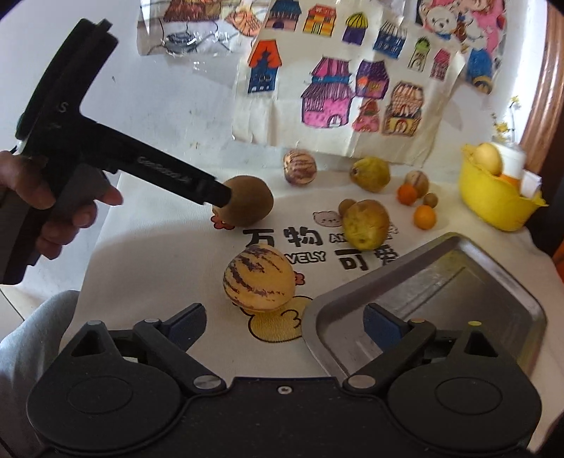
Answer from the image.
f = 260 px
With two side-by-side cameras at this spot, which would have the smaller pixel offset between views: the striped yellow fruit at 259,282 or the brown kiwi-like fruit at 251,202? the brown kiwi-like fruit
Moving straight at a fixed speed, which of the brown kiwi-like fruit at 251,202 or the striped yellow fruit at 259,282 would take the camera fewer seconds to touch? the striped yellow fruit
